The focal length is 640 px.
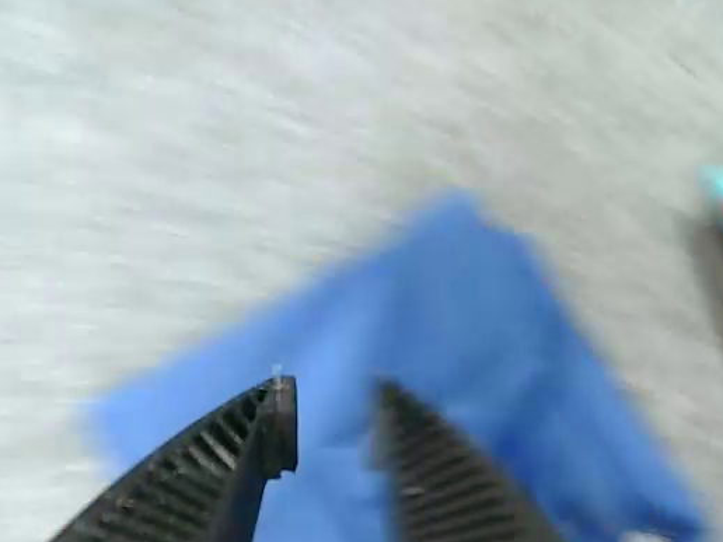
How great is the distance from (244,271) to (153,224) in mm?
39

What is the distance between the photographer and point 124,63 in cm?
24.8

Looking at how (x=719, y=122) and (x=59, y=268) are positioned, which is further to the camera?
(x=719, y=122)

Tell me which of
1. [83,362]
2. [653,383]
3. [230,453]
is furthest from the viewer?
[653,383]

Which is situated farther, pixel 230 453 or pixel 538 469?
pixel 538 469

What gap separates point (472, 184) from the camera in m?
0.258

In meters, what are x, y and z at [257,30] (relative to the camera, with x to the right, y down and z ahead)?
(-0.042, -0.097, 0.256)

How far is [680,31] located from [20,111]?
0.271m

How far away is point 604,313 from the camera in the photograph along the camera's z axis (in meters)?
0.257

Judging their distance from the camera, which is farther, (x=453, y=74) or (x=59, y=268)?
(x=453, y=74)

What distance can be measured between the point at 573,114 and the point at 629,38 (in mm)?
42

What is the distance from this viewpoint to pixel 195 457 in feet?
0.326

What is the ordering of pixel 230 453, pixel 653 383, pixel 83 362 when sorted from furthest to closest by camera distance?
pixel 653 383, pixel 83 362, pixel 230 453

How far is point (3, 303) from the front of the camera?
9.08 inches

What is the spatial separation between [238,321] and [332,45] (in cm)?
11.8

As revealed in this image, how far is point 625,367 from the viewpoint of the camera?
255 millimetres

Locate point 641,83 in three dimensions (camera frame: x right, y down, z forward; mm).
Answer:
(115, -77, 272)

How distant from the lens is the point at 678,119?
272mm

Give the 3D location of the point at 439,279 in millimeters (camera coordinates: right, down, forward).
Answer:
(30, 3, 251)

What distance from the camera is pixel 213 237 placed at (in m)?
0.243

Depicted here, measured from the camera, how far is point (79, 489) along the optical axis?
22.5cm

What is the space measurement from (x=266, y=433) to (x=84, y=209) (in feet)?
0.531

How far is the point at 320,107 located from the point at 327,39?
0.093 ft
